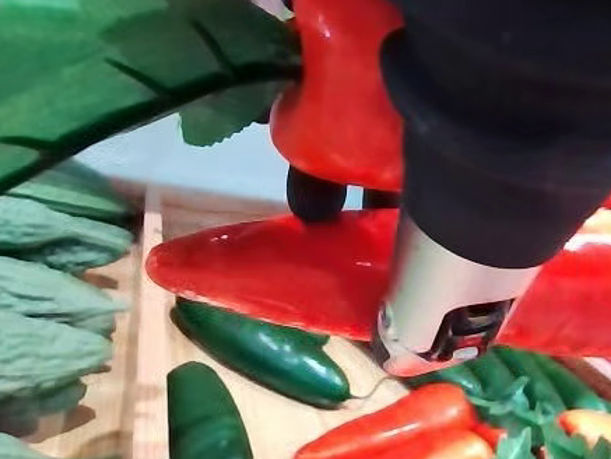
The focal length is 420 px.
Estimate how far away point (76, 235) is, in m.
0.339
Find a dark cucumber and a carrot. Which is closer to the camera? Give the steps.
Dark cucumber: pixel (283, 357), depth ≈ 32.0 cm
Carrot: pixel (438, 406), depth ≈ 28.1 cm
Comparison: 28.1 < 32.0
Closer to the camera: carrot
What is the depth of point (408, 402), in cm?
28.6
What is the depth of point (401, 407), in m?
0.283
